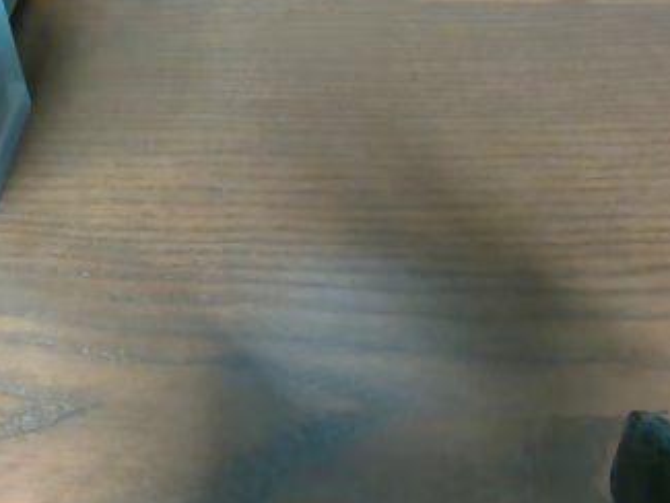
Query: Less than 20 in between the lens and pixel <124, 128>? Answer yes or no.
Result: yes
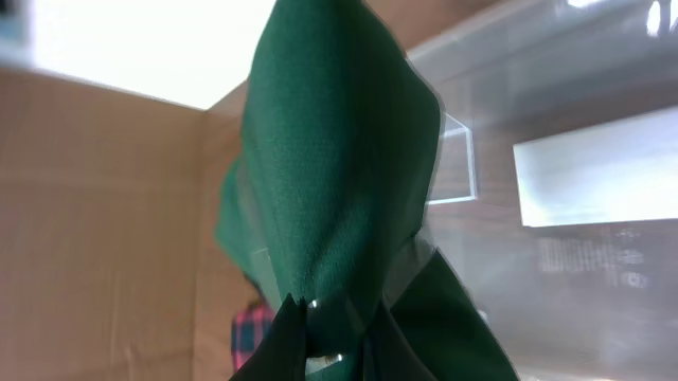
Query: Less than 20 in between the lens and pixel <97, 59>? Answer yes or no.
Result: no
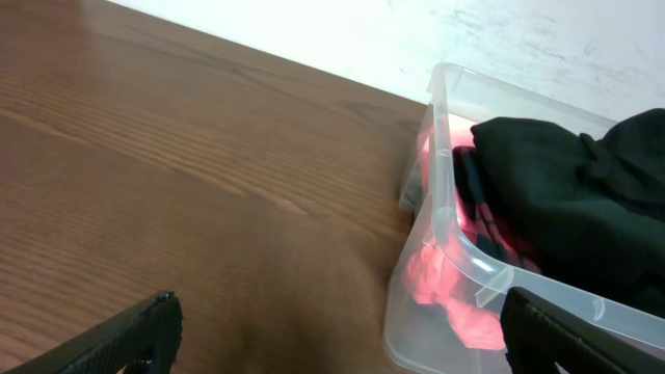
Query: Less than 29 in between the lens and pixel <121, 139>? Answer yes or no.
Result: yes
